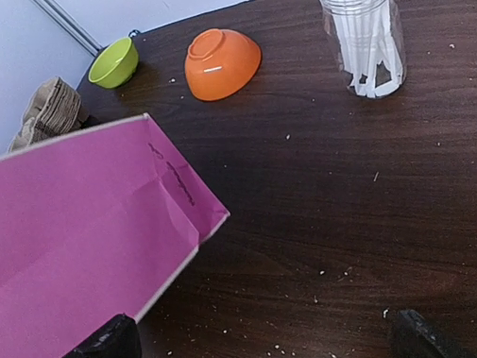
**Question:** For the orange bowl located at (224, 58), give the up-or-down offset from the gripper's boresight in the wrist image. Answer in centimeters. Digits only. Positive means up.
**Answer:** 5.5

**Question:** left or right of the jaws: the orange bowl
**Answer:** left

**Question:** How far forward is the orange bowl, measured from the fingertips along where the gripper points? Answer in centimeters. Digits only.
**Answer:** 35.9

